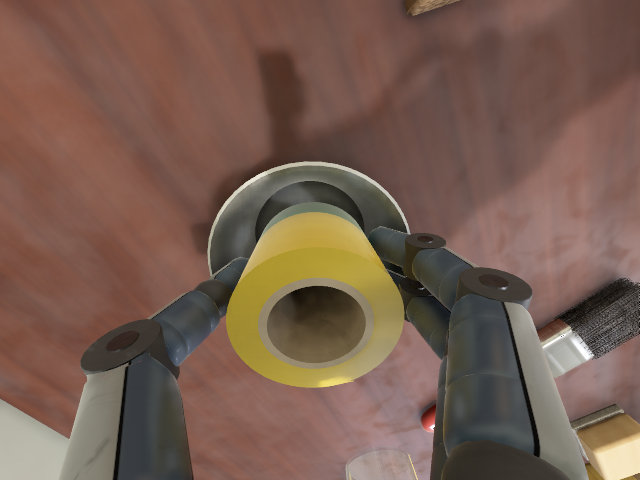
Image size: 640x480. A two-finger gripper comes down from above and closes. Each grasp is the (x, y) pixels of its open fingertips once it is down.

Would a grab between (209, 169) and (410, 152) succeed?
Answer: No

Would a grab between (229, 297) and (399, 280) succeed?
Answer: Yes

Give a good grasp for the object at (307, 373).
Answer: [[222, 286], [403, 273]]

